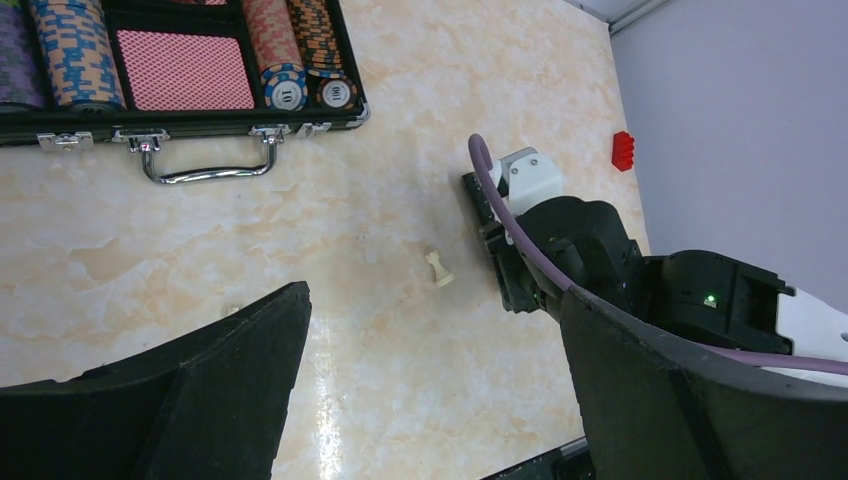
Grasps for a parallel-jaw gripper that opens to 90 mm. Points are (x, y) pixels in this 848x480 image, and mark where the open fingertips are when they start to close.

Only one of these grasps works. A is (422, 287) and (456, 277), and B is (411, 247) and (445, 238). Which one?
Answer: A

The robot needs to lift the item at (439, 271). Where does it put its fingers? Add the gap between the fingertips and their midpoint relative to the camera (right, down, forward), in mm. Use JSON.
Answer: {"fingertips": [[428, 238], [443, 301]], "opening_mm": 71, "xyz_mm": [5, 32, 476]}

